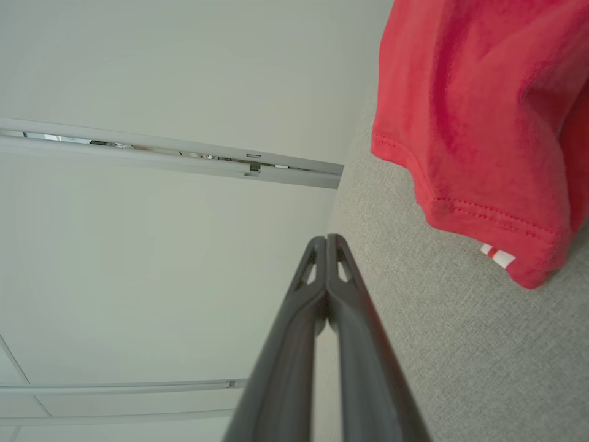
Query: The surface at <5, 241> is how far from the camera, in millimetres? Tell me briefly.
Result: Depth: 836 mm.
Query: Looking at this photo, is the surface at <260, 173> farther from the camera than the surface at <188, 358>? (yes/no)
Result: no
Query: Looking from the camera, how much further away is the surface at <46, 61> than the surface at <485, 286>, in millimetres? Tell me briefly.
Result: That's about 442 mm.
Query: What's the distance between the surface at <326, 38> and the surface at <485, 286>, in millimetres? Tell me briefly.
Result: approx 615 mm
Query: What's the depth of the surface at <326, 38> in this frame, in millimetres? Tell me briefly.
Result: About 619 mm from the camera.
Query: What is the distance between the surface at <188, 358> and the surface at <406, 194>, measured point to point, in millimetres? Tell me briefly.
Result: ~1216 mm
